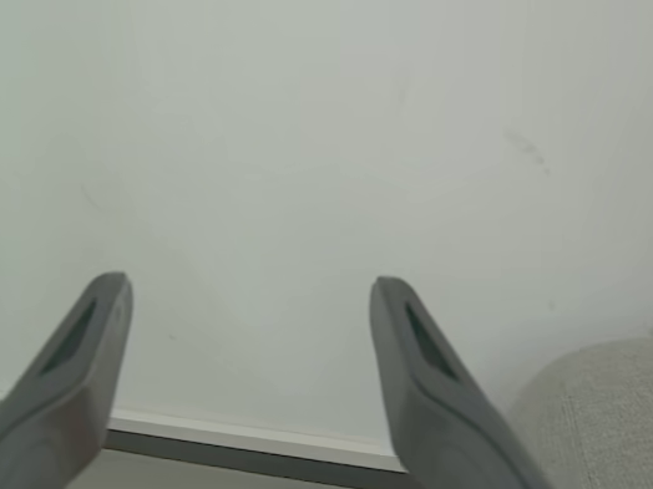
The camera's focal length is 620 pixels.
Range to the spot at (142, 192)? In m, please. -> roughly 0.602 meters
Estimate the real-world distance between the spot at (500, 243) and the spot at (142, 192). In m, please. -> roughly 0.348 meters
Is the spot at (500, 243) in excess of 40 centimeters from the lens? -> yes
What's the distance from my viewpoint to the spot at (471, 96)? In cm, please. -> roughly 51.4 centimeters
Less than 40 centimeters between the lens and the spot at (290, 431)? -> no
